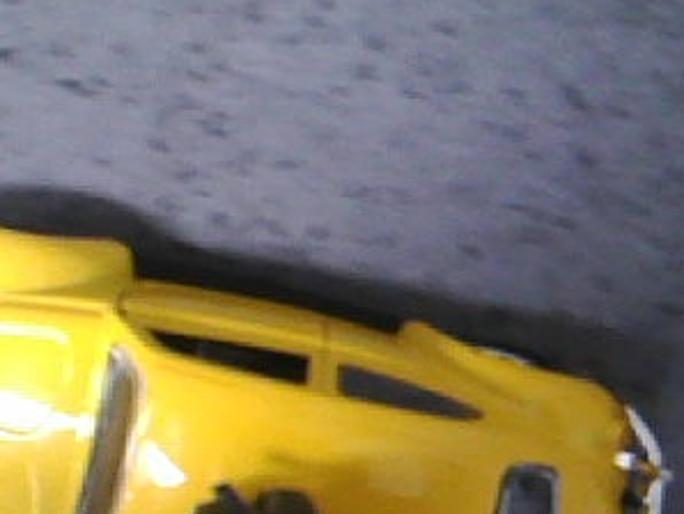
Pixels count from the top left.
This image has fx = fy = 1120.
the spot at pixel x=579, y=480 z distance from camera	13.7 centimetres
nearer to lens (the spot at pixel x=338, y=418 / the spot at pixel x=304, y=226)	the spot at pixel x=338, y=418
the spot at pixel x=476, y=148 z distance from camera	15.3 centimetres
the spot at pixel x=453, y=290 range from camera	15.5 centimetres
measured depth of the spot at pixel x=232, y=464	12.2 centimetres
